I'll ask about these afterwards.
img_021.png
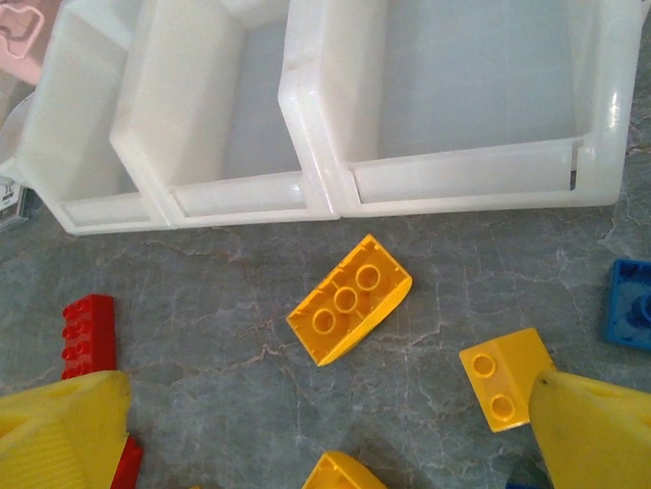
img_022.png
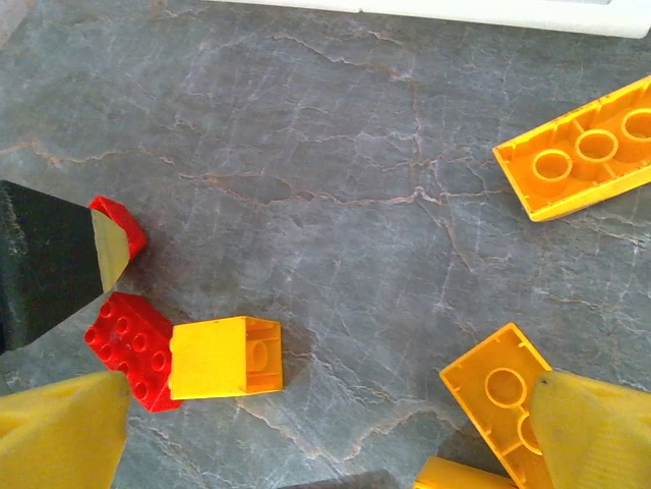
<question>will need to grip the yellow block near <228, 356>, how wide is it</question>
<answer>31 mm.</answer>
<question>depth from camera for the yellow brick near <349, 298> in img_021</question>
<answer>204 mm.</answer>
